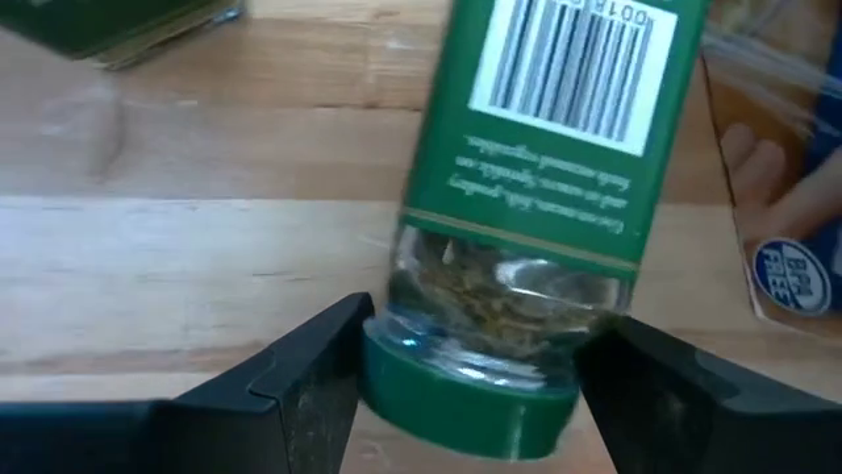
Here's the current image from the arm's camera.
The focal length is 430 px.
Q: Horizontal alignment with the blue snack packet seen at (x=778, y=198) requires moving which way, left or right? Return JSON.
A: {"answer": "right"}
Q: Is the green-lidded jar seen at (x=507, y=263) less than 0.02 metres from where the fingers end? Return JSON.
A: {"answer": false}
